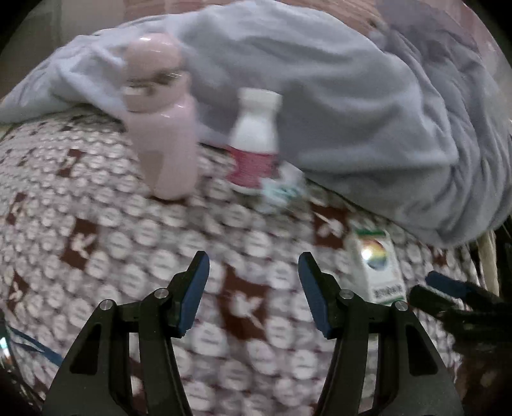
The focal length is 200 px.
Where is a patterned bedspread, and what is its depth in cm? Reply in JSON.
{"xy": [134, 256], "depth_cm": 16.2}
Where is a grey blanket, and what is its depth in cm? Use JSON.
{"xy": [352, 112], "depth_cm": 16.4}
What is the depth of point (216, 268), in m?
0.173
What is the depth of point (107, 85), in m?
0.227
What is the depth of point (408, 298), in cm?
16.6
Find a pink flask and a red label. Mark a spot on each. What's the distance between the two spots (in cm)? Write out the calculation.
Pink flask: pixel (163, 128), depth ≈ 14.2 cm
Red label: pixel (252, 166), depth ≈ 20.2 cm
Difference in the image plane ≈ 7.7 cm
Depth difference = 20.2 − 14.2 = 6.0 cm
Distance = √(difference in the image plane² + depth difference²) = √(7.7² + 6.0²) = 9.8 cm
